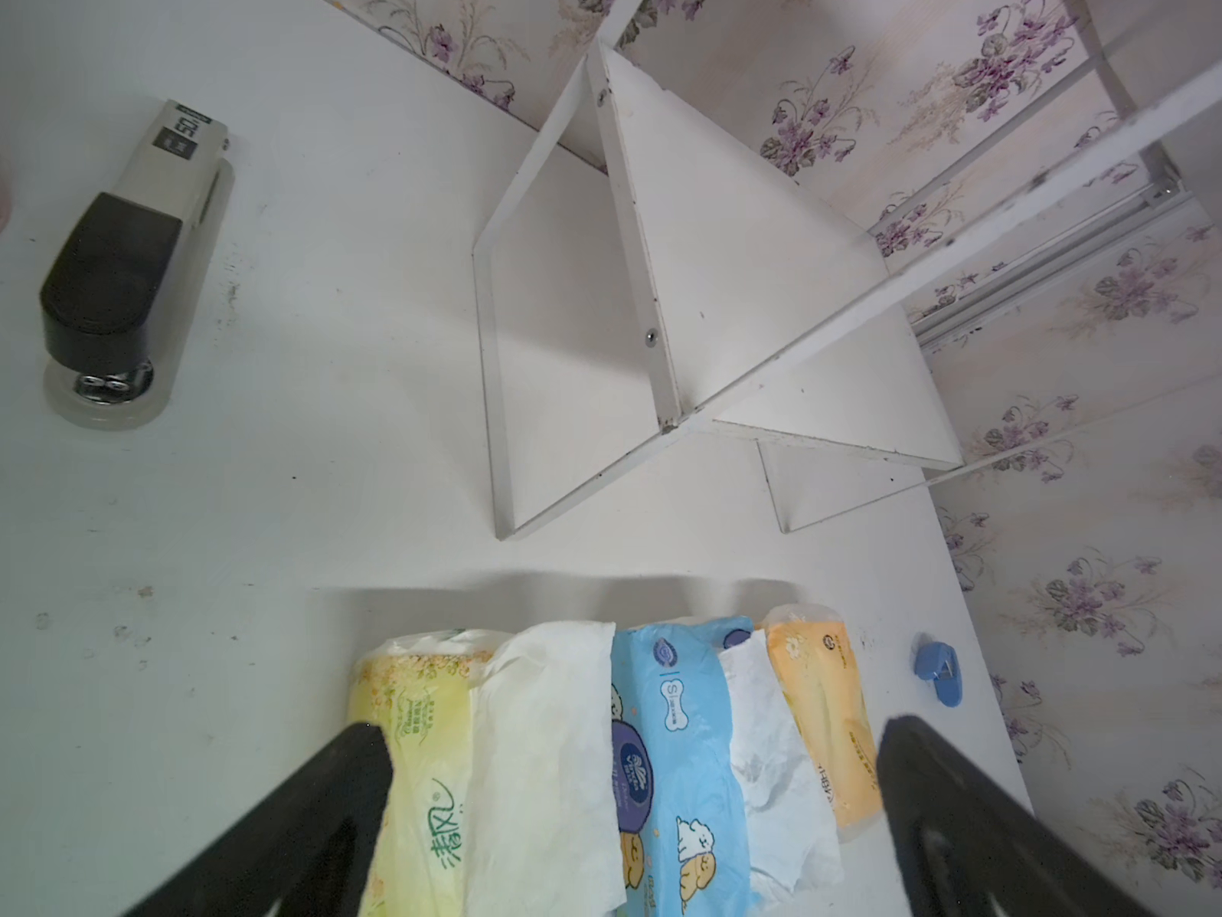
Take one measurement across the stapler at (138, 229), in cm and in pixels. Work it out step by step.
Real span: about 14.9 cm
Edge pixels: (80, 424), (177, 103)
Apparent span = sqrt((177 - 80)^2 + (424 - 103)^2) = 335 px
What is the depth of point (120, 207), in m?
0.203
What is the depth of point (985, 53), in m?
0.490
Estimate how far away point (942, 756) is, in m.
0.080
